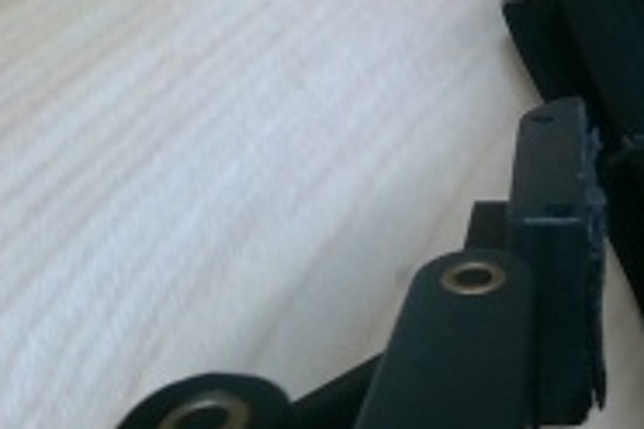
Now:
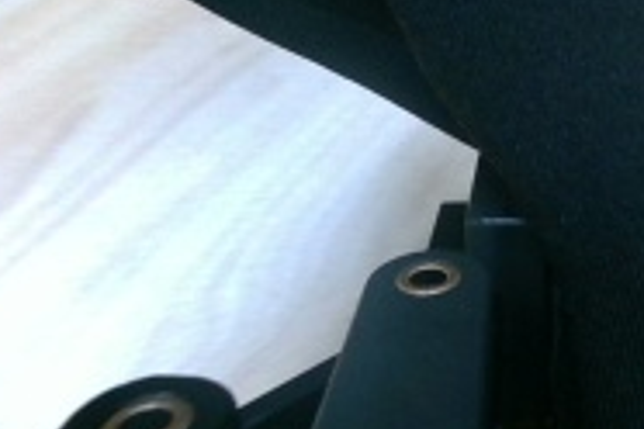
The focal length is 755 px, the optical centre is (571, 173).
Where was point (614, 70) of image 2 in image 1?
moved
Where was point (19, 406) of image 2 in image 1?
out of view
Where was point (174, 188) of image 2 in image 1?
out of view
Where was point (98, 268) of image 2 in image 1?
out of view
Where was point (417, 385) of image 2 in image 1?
on the gripper
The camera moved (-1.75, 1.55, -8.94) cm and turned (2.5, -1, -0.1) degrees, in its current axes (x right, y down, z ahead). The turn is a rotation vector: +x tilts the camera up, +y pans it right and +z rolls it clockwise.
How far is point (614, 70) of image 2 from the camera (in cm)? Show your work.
Match in image 1: it moved, so can't triangulate
Depth ≈ 7.8 cm
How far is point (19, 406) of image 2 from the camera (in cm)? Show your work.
Match in image 1: out of view, so can't triangulate
Depth ≈ 19.0 cm
